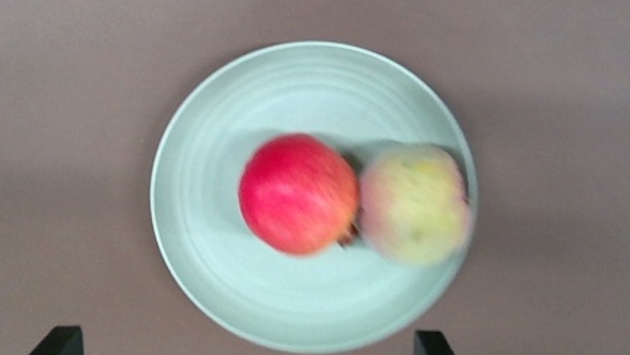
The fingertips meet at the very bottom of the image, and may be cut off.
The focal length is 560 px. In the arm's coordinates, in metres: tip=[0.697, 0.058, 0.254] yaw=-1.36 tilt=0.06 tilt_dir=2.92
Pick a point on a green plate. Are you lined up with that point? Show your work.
Green plate: at (223, 283)
Where the gripper would land: (276, 192)
Offset right in the image ≈ -0.044 m
Offset up in the image ≈ -0.091 m
Image right, in the arm's axes = (cos(yaw), sin(yaw)) = (cos(-1.36), sin(-1.36)) = (0.209, -0.978)
Image up, in the arm's axes = (-sin(yaw), cos(yaw)) = (0.978, 0.209)
Move = offset right × image right + offset up × image up = -0.044 × (0.209, -0.978) + (-0.091) × (0.978, 0.209) = (-0.098, 0.024) m
Goal = tip + move = (0.697, 0.058) + (-0.098, 0.024) = (0.599, 0.082) m
Distance to move = √((-0.098)² + 0.024²) = 0.101 m
Lined up (within 0.02 m)? 0.101 ≥ 0.02, so no
